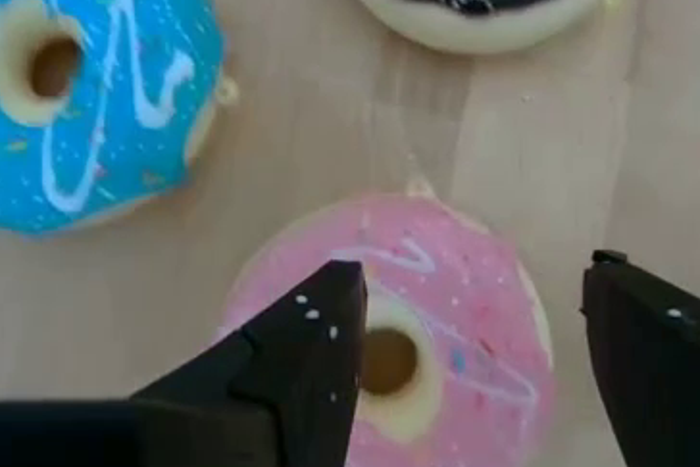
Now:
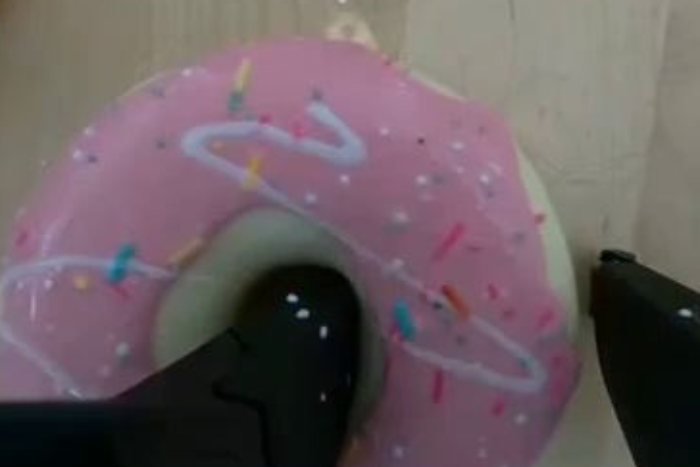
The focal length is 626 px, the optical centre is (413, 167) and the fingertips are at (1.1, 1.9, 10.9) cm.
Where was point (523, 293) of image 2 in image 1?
[524, 346]
